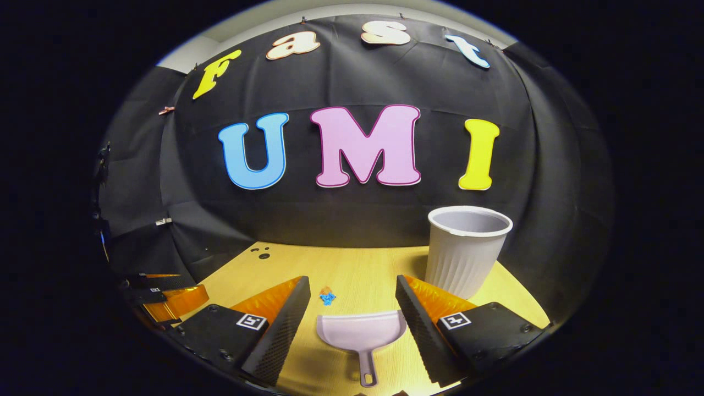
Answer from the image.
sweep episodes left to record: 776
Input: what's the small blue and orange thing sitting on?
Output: It's sitting on the light wooden table.
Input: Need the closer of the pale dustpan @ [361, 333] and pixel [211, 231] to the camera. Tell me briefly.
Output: The pale dustpan @ [361, 333], it seems.
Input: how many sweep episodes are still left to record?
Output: 776 episodes
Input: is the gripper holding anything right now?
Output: No, the jaws are open and empty.
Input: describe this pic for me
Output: A wide-angle view of an open gripper over a wooden table with a dustpan, a ribbed bin and a small blue and orange item, in front of a black curtain with colourful letters reading Fast UMI.
